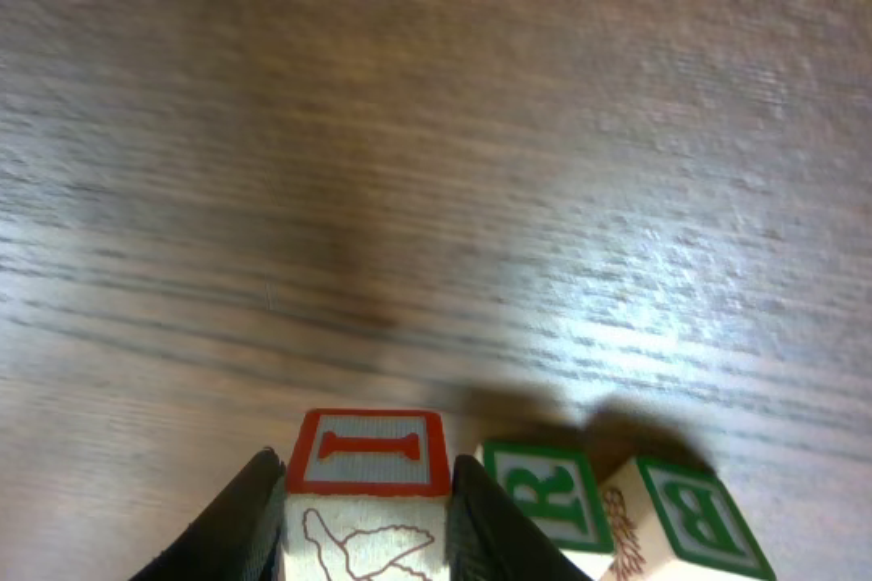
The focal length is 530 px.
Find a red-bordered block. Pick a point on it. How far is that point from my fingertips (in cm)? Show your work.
Where the fingertips would meet: pixel (362, 481), depth ≈ 9.5 cm
Red-bordered block: pixel (370, 452), depth ≈ 9.3 cm
Forward = object depth - fingertip depth = 9.3 - 9.5 = -0.2 cm
Right of the fingertips ≈ 0.1 cm
Down from the fingertips ≈ -0.6 cm
Distance = √(forward² + right² + down²) = √((-0.2)² + 0.1² + (-0.6)²) = 0.6 cm
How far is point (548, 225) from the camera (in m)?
0.103
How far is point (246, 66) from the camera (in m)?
0.089
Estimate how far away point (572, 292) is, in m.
0.113
